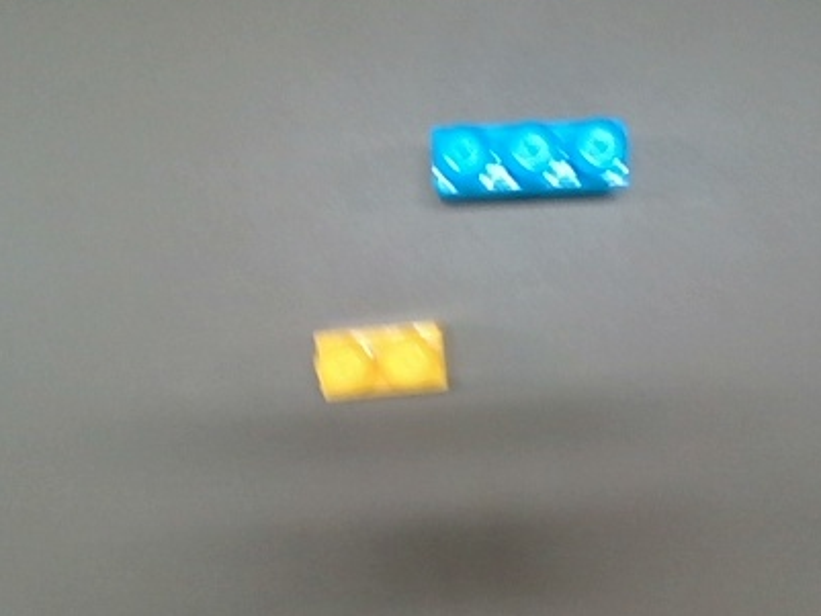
Going sideways from the left border of the picture to the yellow block seen at column 381, row 363, would the path cross the blue three-stud brick seen at column 529, row 158's horizontal position?
=> no
If a push sent the blue three-stud brick seen at column 529, row 158 sliding away from the yellow block seen at column 381, row 363, which direction would it head from the camera's viewpoint, left or right?
=> right
Calling sorted(objects, key=lambda o: o.y) on pixel coordinates with y pointing down, which is first, the blue three-stud brick seen at column 529, row 158 or the yellow block seen at column 381, row 363?
=> the blue three-stud brick
